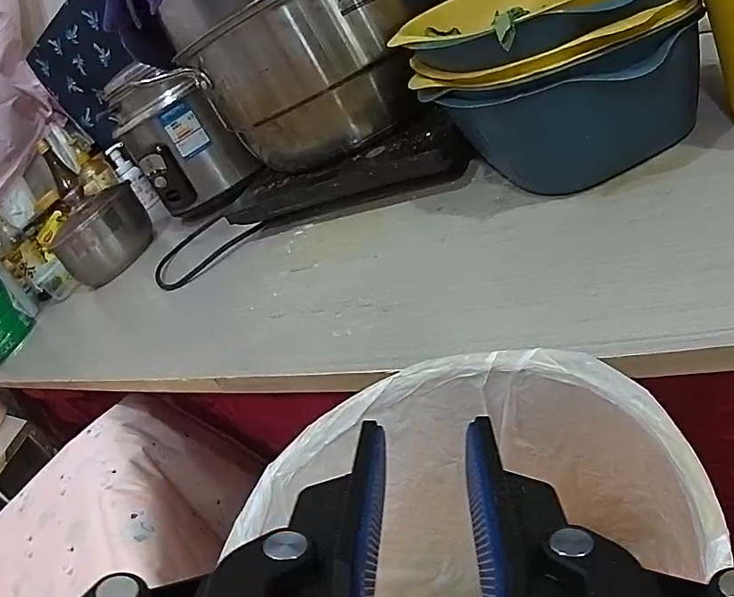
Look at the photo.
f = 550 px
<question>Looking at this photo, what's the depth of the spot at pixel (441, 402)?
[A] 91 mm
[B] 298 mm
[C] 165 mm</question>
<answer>[B] 298 mm</answer>
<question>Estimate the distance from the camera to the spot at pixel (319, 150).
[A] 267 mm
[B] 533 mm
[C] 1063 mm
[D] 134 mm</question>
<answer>[B] 533 mm</answer>
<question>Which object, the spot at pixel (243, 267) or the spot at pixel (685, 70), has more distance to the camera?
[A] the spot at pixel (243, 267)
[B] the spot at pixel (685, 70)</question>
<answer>[A] the spot at pixel (243, 267)</answer>
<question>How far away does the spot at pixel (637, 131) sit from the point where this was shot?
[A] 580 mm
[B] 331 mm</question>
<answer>[B] 331 mm</answer>
